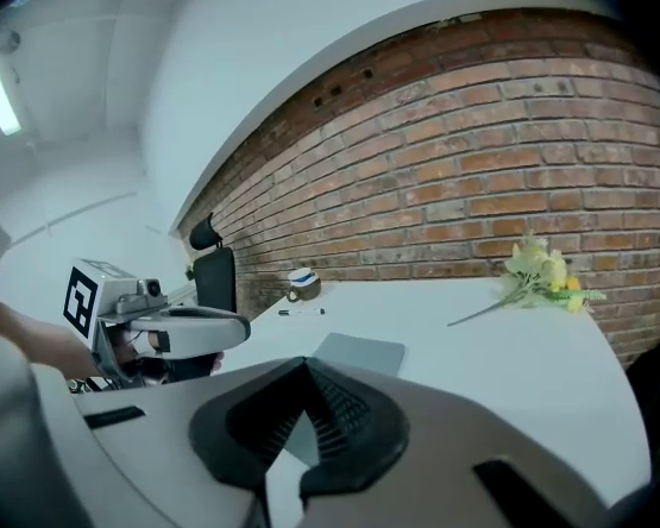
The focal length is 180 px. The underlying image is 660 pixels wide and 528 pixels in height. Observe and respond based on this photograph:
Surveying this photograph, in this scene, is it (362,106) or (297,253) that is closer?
(362,106)

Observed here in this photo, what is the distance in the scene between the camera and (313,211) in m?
0.71

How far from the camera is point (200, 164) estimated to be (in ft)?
2.66

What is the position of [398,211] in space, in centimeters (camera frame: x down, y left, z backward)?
(-16.6, -21.9, -54.7)

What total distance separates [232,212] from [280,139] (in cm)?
58.7

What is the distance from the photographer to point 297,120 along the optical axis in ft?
1.91

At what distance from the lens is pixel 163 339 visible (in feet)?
0.34

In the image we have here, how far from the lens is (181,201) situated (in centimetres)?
112.5

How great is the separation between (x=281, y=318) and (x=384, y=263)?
399mm

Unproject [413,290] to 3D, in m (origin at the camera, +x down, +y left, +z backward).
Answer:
(0.067, -0.216, -0.447)

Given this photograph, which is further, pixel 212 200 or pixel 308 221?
pixel 212 200

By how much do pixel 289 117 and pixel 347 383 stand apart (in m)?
0.83

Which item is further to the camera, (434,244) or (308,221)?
(308,221)

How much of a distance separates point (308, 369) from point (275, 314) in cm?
46.4

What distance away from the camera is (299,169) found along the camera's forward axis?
66.9cm

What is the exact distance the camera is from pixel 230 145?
0.68 metres

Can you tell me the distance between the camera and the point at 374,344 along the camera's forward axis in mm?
303

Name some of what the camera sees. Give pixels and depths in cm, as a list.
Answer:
- small round white-and-blue roll (302, 284): 53.5 cm
- black-and-white marker (302, 312): 49.3 cm
- grey-green notebook (358, 353): 29.1 cm
